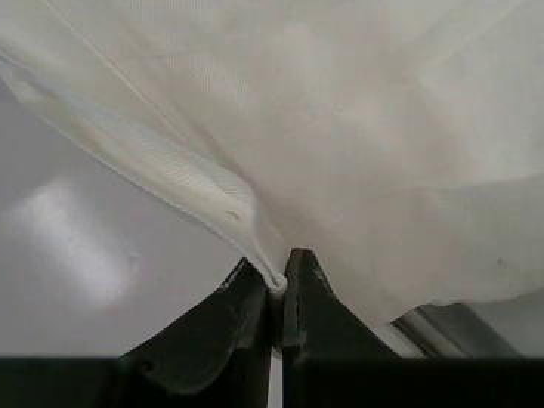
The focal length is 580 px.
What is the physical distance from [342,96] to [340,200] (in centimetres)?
4.7

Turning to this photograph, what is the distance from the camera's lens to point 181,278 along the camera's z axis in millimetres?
372

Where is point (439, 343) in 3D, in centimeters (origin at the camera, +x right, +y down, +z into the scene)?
(8.6, 7.1, 29.2)

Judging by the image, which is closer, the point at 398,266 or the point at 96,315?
the point at 398,266

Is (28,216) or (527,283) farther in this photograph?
(28,216)

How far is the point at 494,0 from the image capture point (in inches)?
9.60

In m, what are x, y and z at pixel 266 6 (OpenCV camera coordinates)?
(-0.002, -0.091, 0.266)

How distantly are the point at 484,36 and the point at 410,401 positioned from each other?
0.245 meters

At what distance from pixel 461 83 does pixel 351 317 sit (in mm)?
186

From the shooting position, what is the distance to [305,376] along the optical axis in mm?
42

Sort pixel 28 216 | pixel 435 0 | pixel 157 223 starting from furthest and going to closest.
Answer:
1. pixel 28 216
2. pixel 157 223
3. pixel 435 0

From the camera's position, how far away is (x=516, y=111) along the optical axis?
0.807 feet

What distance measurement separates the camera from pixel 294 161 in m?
0.257

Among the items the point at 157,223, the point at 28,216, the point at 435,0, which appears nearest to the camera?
the point at 435,0

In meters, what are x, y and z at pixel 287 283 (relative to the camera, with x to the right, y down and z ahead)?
(0.003, 0.016, 0.120)

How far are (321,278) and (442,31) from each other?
0.177 m

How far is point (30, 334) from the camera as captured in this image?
47.3 cm

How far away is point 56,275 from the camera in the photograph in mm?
441

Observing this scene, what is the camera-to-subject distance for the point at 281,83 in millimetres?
262

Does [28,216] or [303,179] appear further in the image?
[28,216]

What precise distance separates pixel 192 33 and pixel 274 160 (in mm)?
69

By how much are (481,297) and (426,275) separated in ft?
0.095

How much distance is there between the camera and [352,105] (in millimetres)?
260
